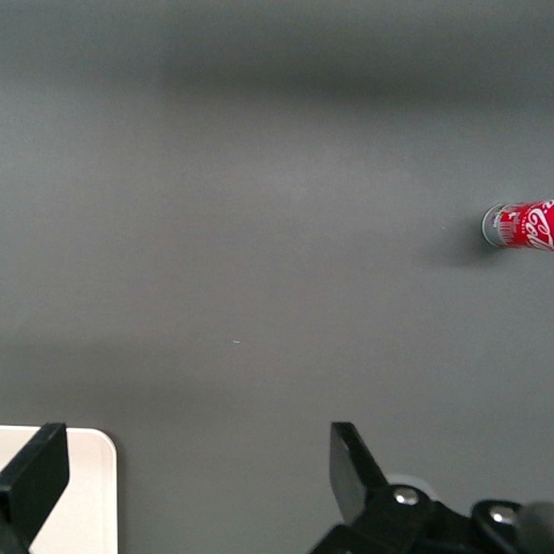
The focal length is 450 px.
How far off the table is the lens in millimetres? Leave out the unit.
536

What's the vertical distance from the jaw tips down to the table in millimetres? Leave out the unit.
388

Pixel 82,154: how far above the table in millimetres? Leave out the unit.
0

